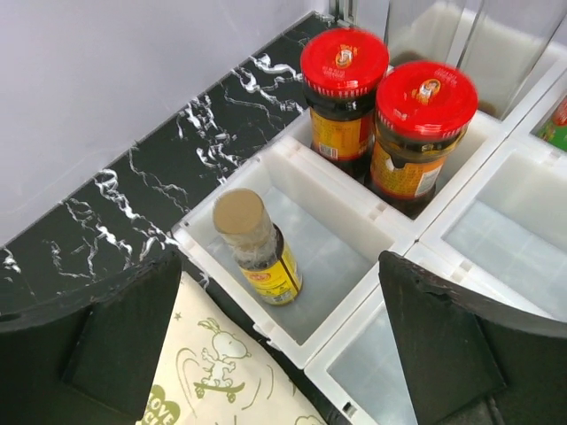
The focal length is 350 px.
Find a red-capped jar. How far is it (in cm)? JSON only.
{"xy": [426, 99], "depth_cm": 22.6}
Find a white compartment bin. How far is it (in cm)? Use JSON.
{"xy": [335, 232], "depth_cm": 33.3}
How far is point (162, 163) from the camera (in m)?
0.41
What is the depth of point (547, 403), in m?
0.06
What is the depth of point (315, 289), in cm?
31.7
